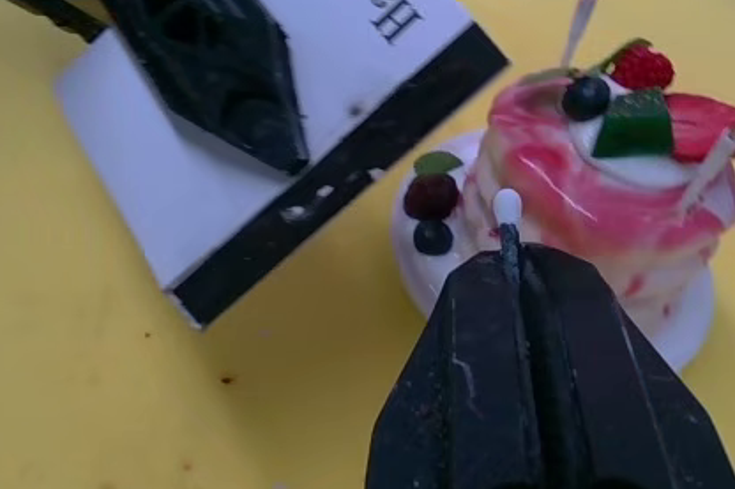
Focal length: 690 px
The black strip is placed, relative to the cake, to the left in this shot.
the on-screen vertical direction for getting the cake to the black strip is up
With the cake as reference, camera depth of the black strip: closer.
